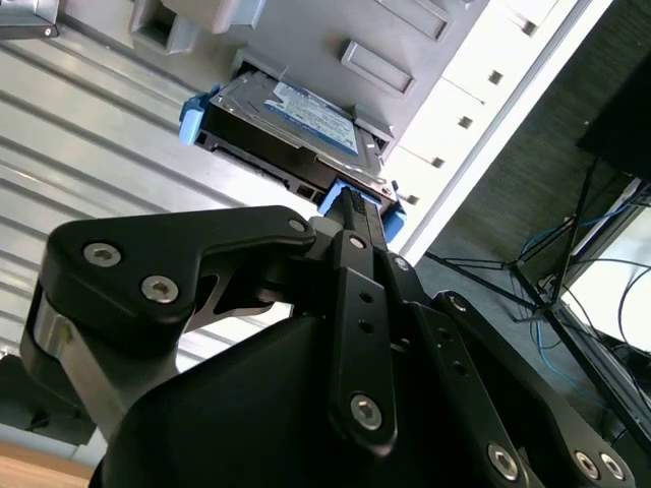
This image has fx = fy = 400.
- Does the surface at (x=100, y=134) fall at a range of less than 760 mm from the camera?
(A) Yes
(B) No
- A
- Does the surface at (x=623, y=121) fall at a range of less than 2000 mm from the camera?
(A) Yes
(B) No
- A
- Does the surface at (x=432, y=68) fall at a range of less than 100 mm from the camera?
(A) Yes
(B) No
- B
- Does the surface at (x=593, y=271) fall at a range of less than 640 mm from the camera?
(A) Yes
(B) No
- B
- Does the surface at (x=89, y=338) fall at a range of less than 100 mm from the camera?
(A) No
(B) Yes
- B
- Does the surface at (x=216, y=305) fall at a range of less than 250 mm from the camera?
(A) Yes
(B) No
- A
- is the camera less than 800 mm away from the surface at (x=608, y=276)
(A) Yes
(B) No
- B
